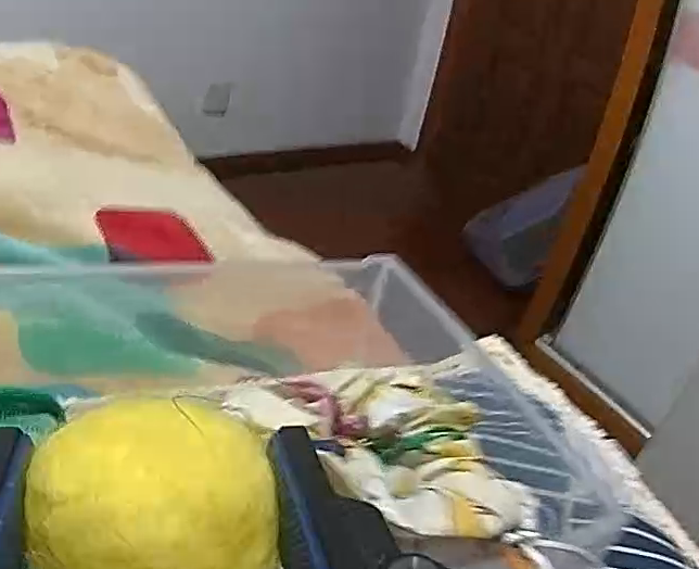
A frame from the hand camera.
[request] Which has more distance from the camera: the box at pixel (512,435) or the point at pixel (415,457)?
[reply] I think the box.
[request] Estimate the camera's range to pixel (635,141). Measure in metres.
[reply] Somewhere near 1.25 m.
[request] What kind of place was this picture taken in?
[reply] What looks like a bedroom with a dark wood floor
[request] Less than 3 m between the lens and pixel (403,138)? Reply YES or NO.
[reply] YES
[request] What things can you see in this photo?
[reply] A fuzzy yellow ball-like object between dark gripper jaws, a clear plastic bin, bunched-up patterned fabric, a colorful blanket, a wall outlet or switch plate, and a greyish object on the floor.
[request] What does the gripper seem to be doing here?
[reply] It seems to be holding a round yellow object by a clear bin, perhaps to put it in or take it out.
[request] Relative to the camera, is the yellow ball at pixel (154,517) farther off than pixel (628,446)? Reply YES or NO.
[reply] NO
